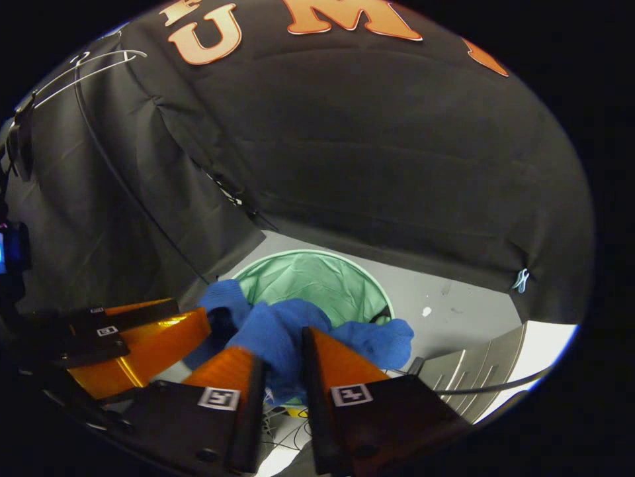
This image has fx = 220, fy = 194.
**Tell me how far into the scene the spot at pixel column 219, row 150 sits, measured from the camera. Answer in inches.**
The camera's distance to the spot at pixel column 219, row 150 comes out to 32.3 inches.

**Find the distance between the spot at pixel column 110, row 181 and the camera. Answer in inches.**
In camera coordinates, the spot at pixel column 110, row 181 has a depth of 19.4 inches.

**From the camera's viewpoint, is the spot at pixel column 253, row 387 closer in than the spot at pixel column 346, row 144?**
yep

**What's the distance to the spot at pixel column 412, row 238 from the camera position, in inches?**
From the lens, the spot at pixel column 412, row 238 is about 36.7 inches away.

**How far is the spot at pixel column 219, row 150 to the spot at pixel column 412, row 238, in inches?**
The spot at pixel column 219, row 150 and the spot at pixel column 412, row 238 are 39.3 inches apart.

